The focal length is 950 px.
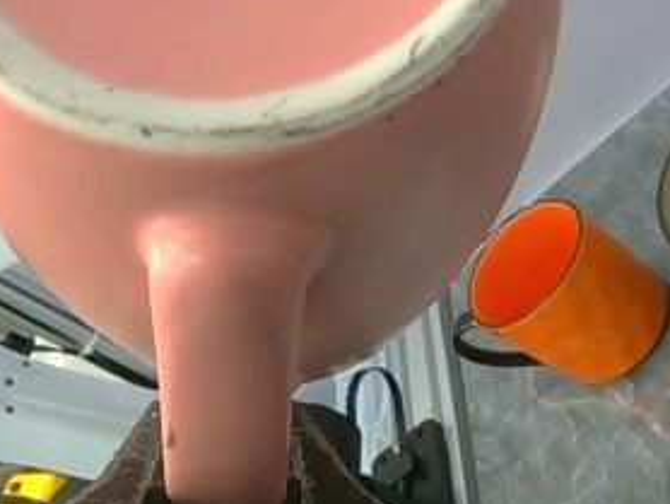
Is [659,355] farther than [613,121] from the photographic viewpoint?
No

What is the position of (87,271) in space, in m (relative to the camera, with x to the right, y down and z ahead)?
(-0.025, 0.002, 0.092)

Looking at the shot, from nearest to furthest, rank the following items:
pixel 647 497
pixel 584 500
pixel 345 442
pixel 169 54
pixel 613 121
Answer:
pixel 169 54 → pixel 647 497 → pixel 584 500 → pixel 345 442 → pixel 613 121

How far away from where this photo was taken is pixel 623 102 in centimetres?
76.0

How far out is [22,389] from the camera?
0.530 m

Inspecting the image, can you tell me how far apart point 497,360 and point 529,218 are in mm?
111

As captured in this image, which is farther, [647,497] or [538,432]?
[538,432]

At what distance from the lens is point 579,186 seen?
72.1 cm

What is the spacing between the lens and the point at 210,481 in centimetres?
9.9

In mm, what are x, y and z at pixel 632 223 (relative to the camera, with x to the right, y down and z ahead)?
(197, -19, 652)

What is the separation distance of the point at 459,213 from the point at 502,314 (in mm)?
514

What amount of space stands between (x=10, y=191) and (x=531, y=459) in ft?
1.847

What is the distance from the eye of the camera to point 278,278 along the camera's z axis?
0.281 feet

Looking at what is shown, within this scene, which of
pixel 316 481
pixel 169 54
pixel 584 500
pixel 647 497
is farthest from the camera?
pixel 584 500

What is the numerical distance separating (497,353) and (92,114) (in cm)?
60.8

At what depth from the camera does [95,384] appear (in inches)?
21.86

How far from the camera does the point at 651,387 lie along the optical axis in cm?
56.2

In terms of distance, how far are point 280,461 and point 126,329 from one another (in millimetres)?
22

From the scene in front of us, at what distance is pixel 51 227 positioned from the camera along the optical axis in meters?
0.089

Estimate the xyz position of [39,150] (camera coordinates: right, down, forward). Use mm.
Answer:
(-25, -9, 79)

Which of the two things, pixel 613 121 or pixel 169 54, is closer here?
pixel 169 54

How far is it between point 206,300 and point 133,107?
0.064 feet

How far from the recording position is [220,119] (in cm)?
7.5
